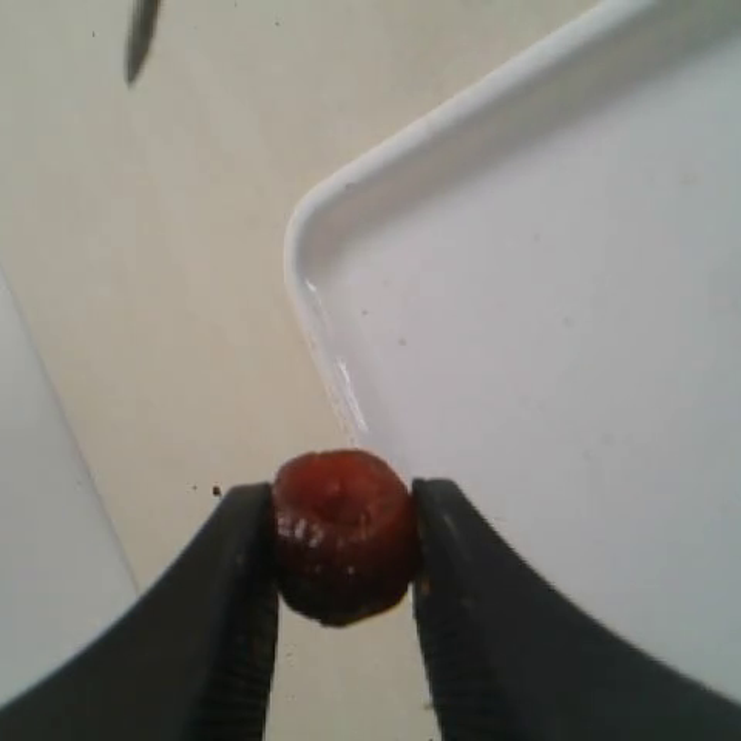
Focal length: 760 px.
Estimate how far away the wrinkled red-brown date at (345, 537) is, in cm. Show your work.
True size ≈ 2.4 cm
Opposite edges: (337, 450), (354, 621)
Size in pixels = √((354 − 337)² + (621 − 450)²) = 172 px
Depth = focal length × true size ÷ size in pixels = 760 × 2.4 ÷ 172 = 10.6 cm
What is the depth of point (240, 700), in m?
0.085
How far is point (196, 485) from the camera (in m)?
0.342
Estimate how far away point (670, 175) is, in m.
0.174
